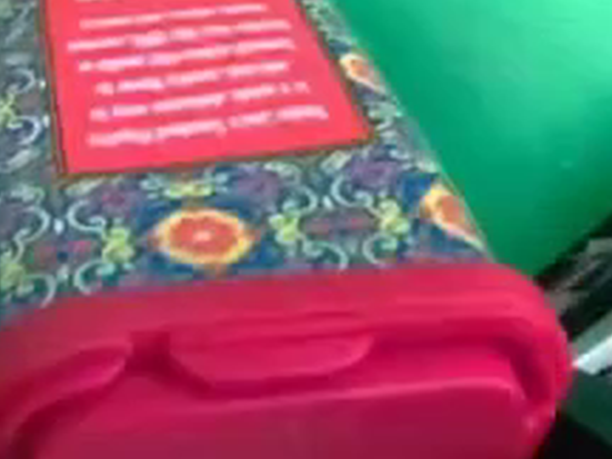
**Next: the surface at (330, 196) or the surface at (610, 58), which is closer to the camera?**
The surface at (330, 196), I think.

**what is distance of the surface at (276, 1) to the camera
Roughly is fine.**
Somewhere near 10 centimetres.

**I want the one farther from the camera, the surface at (106, 262) or the surface at (553, 242).**
It would be the surface at (553, 242).

